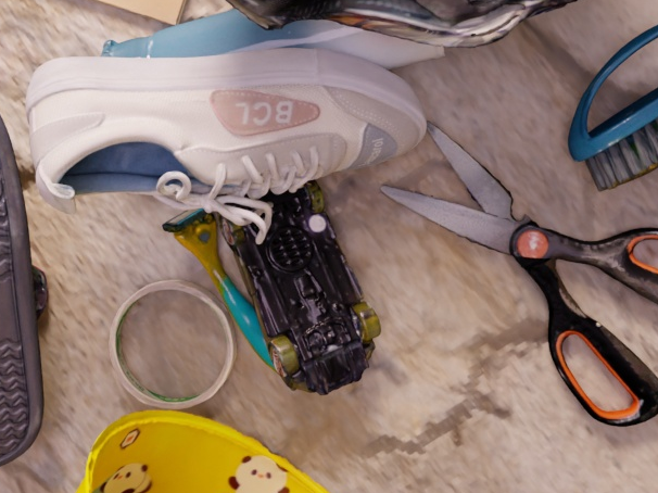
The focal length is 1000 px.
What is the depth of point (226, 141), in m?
0.53
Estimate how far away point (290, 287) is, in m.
0.61
